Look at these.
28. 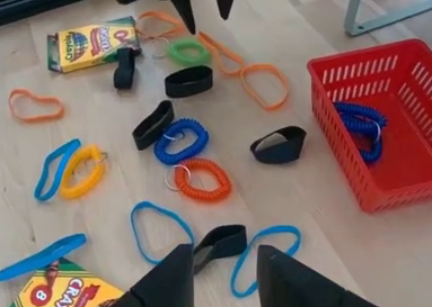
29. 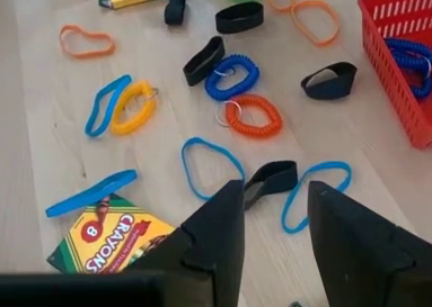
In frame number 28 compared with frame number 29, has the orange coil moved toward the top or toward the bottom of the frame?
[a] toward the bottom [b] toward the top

[a] toward the bottom

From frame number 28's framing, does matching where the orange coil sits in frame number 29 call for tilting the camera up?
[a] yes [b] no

[b] no

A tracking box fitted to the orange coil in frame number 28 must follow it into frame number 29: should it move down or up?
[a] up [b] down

[a] up

